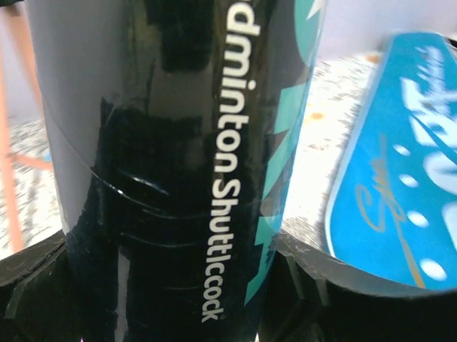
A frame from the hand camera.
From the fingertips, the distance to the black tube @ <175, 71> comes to 4.0 in.
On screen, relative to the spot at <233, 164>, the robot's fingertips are lower.
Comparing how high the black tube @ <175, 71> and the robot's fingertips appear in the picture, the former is higher.
